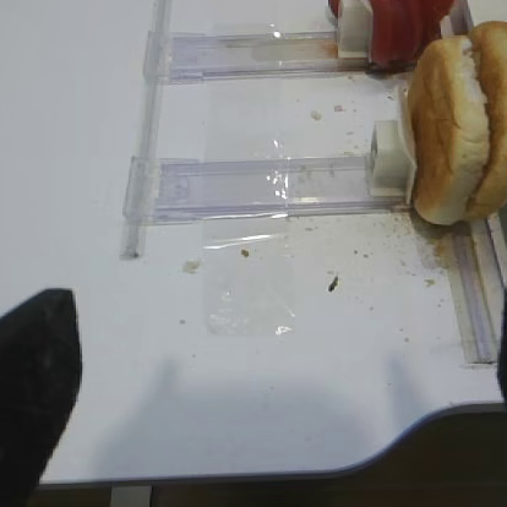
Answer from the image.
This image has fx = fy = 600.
how far sideways is the white bracket located at <390, 159> from the tool tip
I need it in m.
right by 0.051 m
If the end effector travels 0.39 m straight along where it's pointed, does it stop short of the white bracket located at <390, 159>? (yes/no)
no
